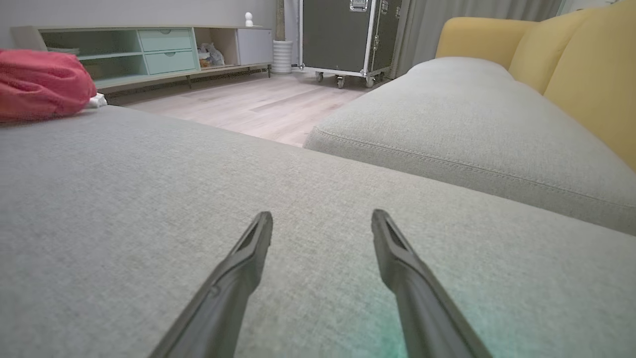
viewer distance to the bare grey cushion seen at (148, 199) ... 16cm
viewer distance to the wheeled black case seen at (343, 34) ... 220cm
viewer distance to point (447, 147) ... 38cm
